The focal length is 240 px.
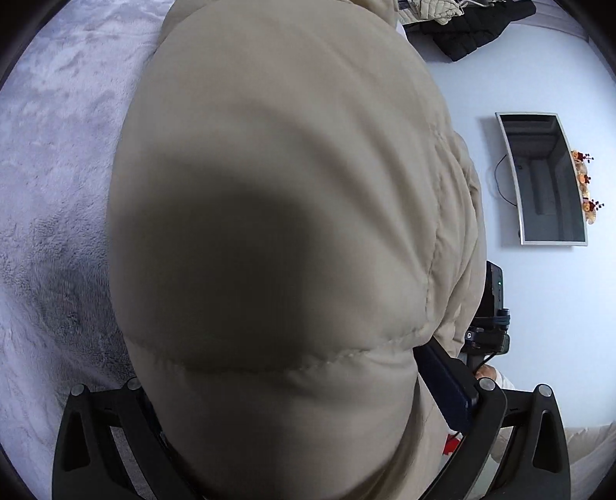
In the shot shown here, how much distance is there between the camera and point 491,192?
3.207 feet

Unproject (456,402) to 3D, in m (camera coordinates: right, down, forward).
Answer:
(0.052, 0.052, 0.059)

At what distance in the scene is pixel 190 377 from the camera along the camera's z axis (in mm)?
53

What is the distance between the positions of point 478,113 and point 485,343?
57.14 inches

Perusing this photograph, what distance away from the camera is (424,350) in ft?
0.28

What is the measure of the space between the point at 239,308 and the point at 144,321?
32mm

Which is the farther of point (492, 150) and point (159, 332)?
point (492, 150)

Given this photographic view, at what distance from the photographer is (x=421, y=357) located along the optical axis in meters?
0.09

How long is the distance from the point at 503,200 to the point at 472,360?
3.851 ft

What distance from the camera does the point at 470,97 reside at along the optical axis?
987 millimetres

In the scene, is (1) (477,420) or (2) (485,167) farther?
(2) (485,167)

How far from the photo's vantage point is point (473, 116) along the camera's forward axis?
99.1cm

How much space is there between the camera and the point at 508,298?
894mm

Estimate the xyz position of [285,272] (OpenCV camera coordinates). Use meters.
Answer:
(-0.005, 0.005, 0.053)

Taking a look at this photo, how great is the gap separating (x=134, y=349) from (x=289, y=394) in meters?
0.05

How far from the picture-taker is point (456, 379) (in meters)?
0.06
